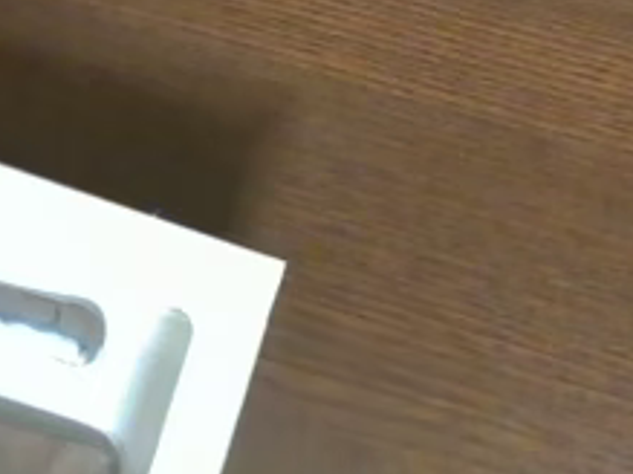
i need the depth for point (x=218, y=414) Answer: Its depth is about 25 cm.
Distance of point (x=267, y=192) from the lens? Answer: 30 cm.
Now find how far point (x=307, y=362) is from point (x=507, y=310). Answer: Somewhere around 6 cm.
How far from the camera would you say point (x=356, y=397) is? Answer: I'd say 29 cm.
